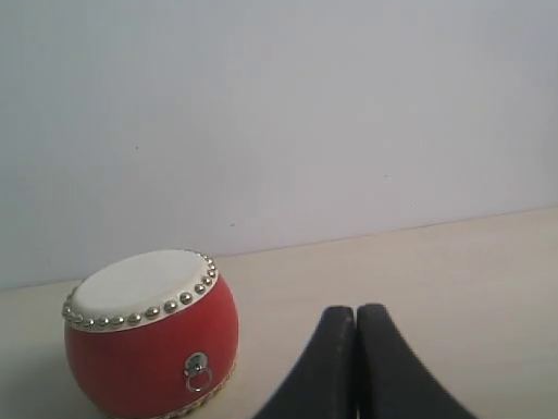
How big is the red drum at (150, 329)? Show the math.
True span ≈ 14.1 cm
Edge pixels: (130, 258), (175, 416)
Span in pixels = √((175 - 130)² + (416 - 258)²) = 164 px
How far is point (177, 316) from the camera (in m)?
0.408
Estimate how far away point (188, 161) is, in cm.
66.0
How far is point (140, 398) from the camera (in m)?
0.410
